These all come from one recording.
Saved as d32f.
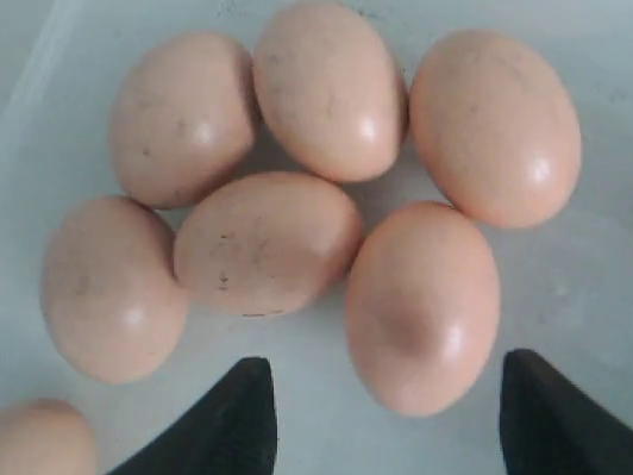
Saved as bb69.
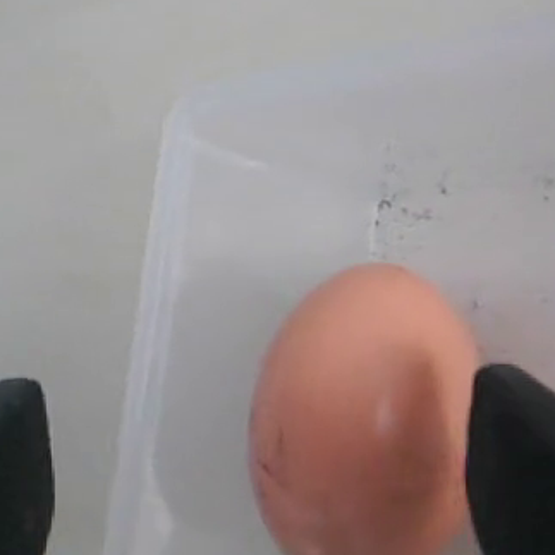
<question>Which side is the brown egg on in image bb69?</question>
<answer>Right</answer>
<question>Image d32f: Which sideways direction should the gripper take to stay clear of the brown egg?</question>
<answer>Left</answer>
